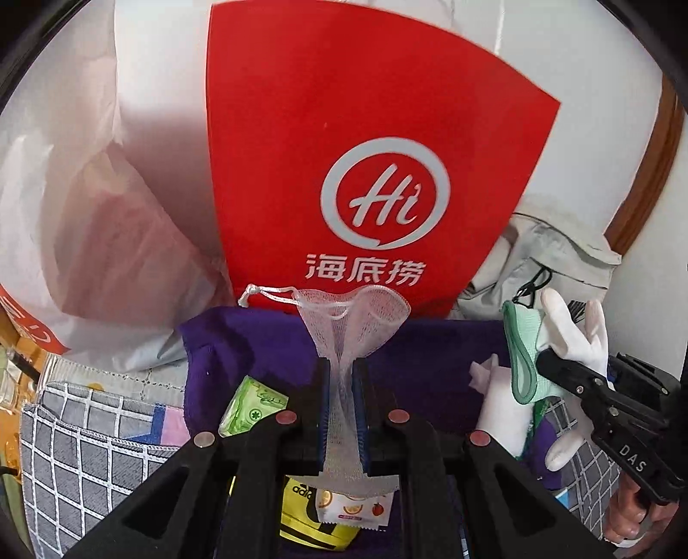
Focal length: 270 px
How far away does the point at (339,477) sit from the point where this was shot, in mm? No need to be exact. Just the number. 100
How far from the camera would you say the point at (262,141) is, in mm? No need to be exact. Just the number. 124
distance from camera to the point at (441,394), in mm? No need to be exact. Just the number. 240
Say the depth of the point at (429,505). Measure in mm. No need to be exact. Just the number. 44
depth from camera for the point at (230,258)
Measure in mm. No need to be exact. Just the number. 194
